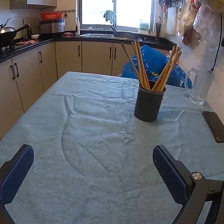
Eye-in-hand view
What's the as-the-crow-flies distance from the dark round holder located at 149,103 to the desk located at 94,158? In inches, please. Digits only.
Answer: 8.1
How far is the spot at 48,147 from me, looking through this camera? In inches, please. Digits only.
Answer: 11.6
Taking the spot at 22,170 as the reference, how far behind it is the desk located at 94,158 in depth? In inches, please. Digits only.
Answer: 8.4
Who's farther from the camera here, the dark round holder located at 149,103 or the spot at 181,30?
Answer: spot at 181,30
